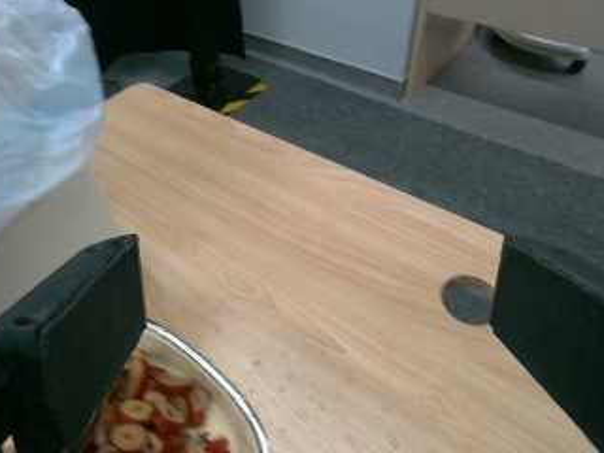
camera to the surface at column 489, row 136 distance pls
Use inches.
56.1
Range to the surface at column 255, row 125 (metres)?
1.531
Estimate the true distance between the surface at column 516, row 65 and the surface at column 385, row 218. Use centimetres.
163.7
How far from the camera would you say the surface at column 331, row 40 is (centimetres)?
161.4
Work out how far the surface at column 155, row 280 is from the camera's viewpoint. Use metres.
0.384
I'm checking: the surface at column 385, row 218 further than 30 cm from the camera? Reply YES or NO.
YES
